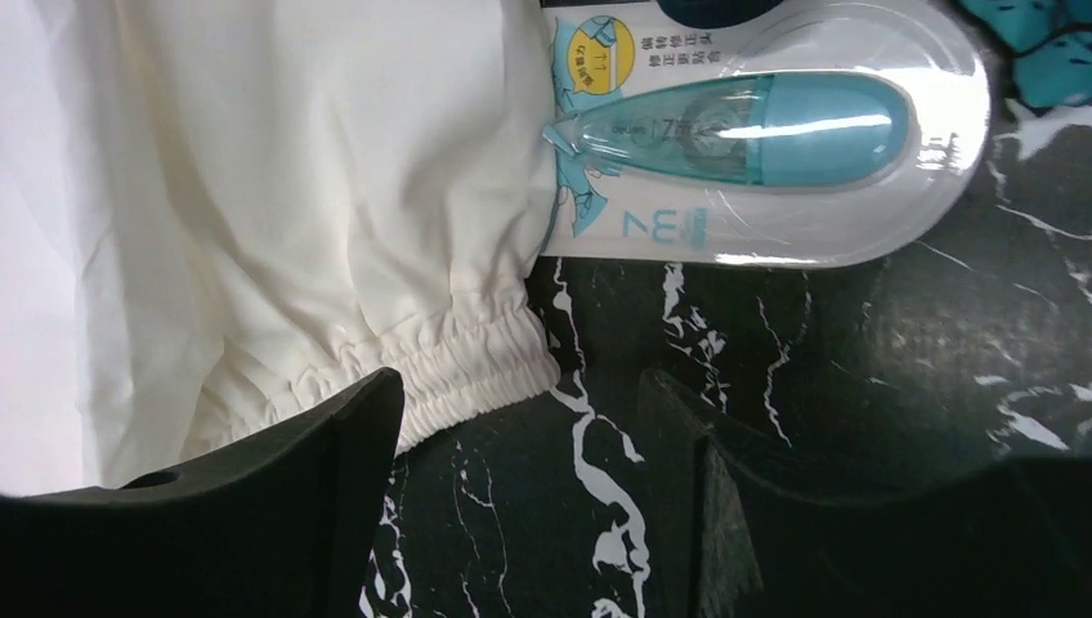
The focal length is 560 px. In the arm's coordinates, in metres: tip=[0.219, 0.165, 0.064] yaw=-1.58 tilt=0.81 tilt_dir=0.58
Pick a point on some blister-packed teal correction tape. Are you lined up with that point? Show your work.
Blister-packed teal correction tape: at (760, 129)
Where the gripper would land if it went straight down: (600, 335)
Offset right in the image ~ 0.051 m
Offset up in the image ~ 0.064 m
Image right, in the arm's axes = (cos(yaw), sin(yaw)) = (cos(-1.58), sin(-1.58)) = (-0.009, -1.000)
Image up, in the arm's axes = (-sin(yaw), cos(yaw)) = (1.000, -0.009)
Move = offset right * image right + offset up * image up = 0.051 * (-0.009, -1.000) + 0.064 * (1.000, -0.009) = (0.064, -0.052) m
New position = tip + move = (0.219, 0.165) + (0.064, -0.052) = (0.283, 0.113) m
Length of the move = sqrt(0.064**2 + (-0.052)**2) = 0.082 m
Lined up (within 0.02 m)? 0.082 >= 0.02, so no
